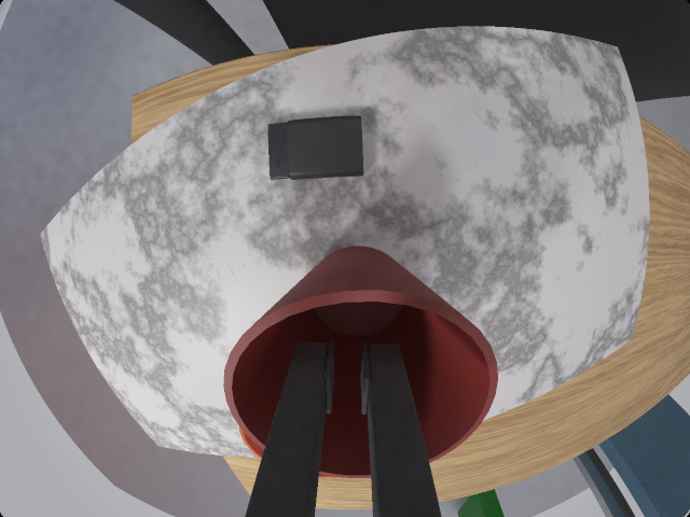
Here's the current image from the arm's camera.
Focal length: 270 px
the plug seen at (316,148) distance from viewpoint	136 mm
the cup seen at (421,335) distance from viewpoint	134 mm
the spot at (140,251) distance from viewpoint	167 mm
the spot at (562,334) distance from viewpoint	178 mm
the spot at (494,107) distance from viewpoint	132 mm
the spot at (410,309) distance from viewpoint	154 mm
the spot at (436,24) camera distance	473 mm
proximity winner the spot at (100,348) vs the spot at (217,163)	the spot at (217,163)
